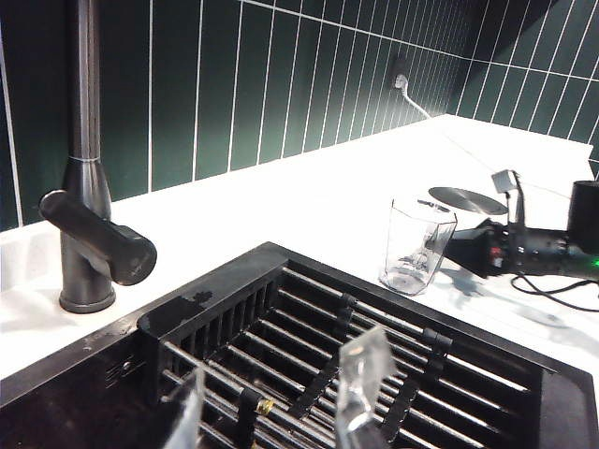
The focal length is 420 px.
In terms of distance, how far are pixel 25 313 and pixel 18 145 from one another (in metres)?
0.15

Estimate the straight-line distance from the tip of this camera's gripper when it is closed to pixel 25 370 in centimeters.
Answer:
30.8

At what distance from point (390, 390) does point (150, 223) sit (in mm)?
347

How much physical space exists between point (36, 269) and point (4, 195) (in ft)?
0.26

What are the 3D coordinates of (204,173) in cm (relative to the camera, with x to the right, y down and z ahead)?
(-14.9, -7.5, 61.3)

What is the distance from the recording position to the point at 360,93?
3.315 ft

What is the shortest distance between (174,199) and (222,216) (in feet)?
0.33

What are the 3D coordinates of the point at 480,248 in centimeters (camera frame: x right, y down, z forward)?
(21.9, 2.9, 53.9)

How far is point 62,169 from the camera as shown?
0.42 meters

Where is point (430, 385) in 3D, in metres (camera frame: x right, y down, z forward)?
(0.135, 0.175, 0.466)

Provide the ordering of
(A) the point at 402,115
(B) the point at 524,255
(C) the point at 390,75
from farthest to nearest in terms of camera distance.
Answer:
(A) the point at 402,115, (C) the point at 390,75, (B) the point at 524,255

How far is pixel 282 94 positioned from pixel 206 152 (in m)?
0.20

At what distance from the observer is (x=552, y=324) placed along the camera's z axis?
0.51 meters

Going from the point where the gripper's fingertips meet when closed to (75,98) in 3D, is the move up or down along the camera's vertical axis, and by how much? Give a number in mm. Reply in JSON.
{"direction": "up", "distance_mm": 136}

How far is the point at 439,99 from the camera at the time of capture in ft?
5.66

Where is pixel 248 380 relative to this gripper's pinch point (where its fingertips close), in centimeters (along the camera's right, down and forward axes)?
(-5.3, 12.7, 35.7)

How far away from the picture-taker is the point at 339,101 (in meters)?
0.92

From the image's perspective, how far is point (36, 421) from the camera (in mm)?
310

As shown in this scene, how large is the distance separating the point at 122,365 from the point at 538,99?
190.0 centimetres

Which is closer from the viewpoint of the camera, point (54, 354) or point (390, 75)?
point (54, 354)

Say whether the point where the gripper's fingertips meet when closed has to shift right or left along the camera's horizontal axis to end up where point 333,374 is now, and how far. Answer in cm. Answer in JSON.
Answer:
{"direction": "right", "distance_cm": 3.8}

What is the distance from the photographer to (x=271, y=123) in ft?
2.38

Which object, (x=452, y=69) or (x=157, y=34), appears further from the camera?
(x=452, y=69)

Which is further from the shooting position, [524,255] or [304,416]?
[524,255]

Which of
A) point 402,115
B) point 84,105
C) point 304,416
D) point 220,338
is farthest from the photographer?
point 402,115

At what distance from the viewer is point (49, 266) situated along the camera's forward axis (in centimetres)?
42.9

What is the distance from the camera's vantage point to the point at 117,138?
468 millimetres
